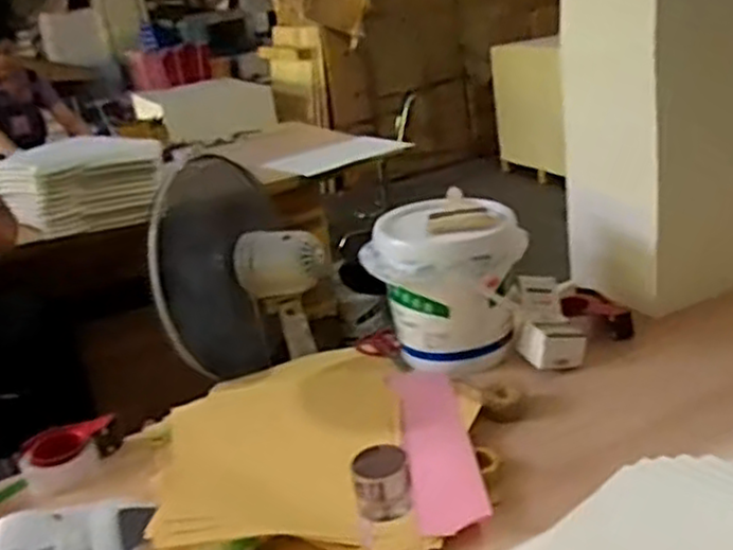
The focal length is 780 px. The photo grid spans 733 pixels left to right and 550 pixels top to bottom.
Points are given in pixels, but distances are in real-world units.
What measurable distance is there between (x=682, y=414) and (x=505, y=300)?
0.352 meters

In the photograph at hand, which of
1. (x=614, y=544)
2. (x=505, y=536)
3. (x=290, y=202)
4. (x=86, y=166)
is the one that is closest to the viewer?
(x=614, y=544)

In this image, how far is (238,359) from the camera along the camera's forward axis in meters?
1.566

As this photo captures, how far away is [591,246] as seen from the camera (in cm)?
150.0

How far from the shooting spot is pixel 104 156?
2.390 metres

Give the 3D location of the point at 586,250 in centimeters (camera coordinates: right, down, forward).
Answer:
(44.4, -4.8, 151.7)

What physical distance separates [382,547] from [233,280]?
0.706 m

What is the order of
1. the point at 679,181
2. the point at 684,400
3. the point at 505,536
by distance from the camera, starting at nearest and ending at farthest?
the point at 505,536 < the point at 684,400 < the point at 679,181

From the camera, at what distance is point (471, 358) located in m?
1.344

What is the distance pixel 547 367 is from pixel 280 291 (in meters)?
0.509

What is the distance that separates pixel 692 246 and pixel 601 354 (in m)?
0.281

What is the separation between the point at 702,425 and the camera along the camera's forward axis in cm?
110.0

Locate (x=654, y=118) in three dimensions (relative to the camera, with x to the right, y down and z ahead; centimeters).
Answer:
(49.9, -27.0, 129.8)

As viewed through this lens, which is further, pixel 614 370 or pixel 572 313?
pixel 572 313

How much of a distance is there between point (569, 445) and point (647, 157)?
55.1 cm

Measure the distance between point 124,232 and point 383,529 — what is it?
156.7cm

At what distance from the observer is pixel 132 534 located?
1023 mm

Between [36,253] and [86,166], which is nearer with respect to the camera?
[36,253]

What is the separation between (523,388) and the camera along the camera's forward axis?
1.217 meters

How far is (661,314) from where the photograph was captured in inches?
55.39

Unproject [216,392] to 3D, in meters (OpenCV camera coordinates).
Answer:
(-0.248, 0.200, 1.355)

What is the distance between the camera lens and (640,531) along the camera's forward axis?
0.802 metres

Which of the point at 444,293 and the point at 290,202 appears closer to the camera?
the point at 444,293
